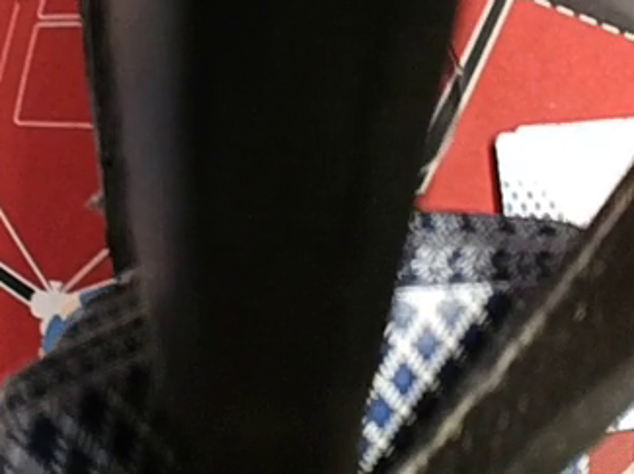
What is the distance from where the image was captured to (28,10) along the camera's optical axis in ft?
0.658

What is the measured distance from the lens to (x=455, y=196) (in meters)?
0.176

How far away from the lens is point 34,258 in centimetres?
18.8

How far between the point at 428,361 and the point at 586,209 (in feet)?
0.432

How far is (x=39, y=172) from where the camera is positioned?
19.1 cm

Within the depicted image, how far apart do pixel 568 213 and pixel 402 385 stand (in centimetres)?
13.1

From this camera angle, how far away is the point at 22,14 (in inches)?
7.89

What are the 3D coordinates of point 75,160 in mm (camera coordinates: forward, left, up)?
(190, 74, 22)

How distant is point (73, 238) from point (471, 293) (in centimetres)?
15.8

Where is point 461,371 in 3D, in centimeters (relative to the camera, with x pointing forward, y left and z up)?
(5.5, -1.2, -1.2)

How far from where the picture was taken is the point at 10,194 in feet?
0.628

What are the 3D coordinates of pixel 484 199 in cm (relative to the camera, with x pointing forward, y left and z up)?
(17.5, -4.6, 1.0)

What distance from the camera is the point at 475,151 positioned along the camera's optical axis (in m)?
0.177

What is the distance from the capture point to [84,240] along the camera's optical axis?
0.186m

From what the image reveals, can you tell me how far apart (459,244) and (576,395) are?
19mm

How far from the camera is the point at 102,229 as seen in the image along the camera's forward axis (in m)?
0.186
